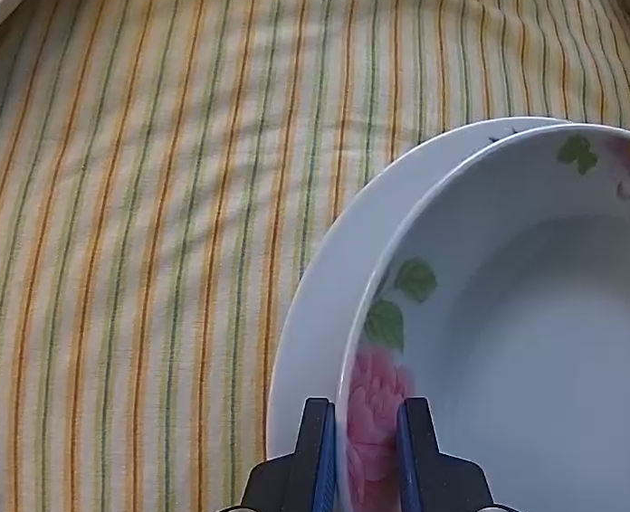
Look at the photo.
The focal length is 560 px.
### Camera distance of the surface at (x=489, y=62)?
(a) 42.6 centimeters
(b) 20.8 centimeters
b

### In this picture, how far from the camera is the surface at (x=493, y=192)?
(a) 14.5 centimeters
(b) 3.1 centimeters
(c) 6.7 centimeters
(d) 1.5 centimeters
a

### what depth is the surface at (x=400, y=316) at
(a) 39.2 centimeters
(b) 67.3 centimeters
(c) 13.3 centimeters
(d) 22.9 centimeters
c

### Is the separation between the surface at (x=165, y=355) and the camera under 9 centimeters?
(a) No
(b) Yes
a

